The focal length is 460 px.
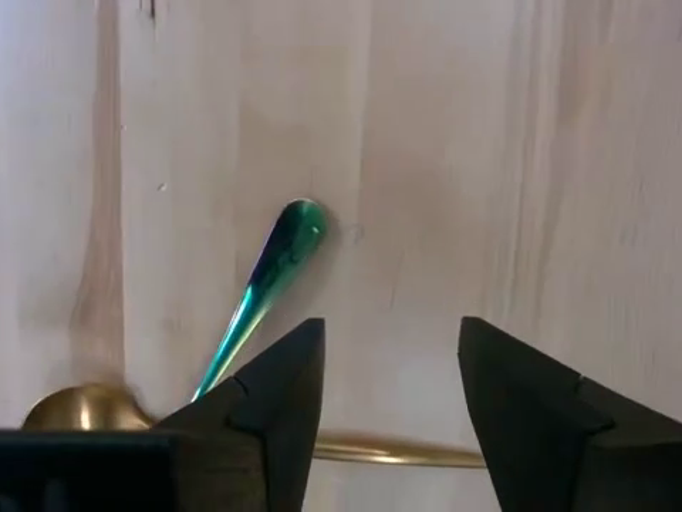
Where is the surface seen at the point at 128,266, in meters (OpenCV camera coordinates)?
(-0.079, 0.004, 0.173)

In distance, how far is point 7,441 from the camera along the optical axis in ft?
0.12

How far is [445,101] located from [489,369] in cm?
9.8

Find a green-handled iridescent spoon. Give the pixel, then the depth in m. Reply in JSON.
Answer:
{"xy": [272, 273], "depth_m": 0.163}

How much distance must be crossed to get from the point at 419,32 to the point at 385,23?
0.01 m

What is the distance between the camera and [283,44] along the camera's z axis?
0.505ft

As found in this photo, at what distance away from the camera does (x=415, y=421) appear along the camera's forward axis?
16.9 centimetres

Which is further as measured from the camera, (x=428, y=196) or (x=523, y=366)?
(x=428, y=196)

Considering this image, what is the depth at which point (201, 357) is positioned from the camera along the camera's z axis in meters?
0.17

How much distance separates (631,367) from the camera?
157 mm

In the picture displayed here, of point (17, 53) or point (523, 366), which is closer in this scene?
point (523, 366)

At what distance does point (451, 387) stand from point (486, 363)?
85 mm

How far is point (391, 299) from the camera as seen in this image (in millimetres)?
163

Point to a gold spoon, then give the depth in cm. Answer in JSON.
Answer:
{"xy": [85, 410], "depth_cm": 17.7}

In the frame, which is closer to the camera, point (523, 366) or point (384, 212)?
point (523, 366)

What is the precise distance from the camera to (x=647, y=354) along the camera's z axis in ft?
0.51

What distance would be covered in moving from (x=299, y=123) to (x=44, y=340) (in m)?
0.13

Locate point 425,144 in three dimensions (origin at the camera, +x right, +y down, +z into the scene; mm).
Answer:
(28, -37, 154)

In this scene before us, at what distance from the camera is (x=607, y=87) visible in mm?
144
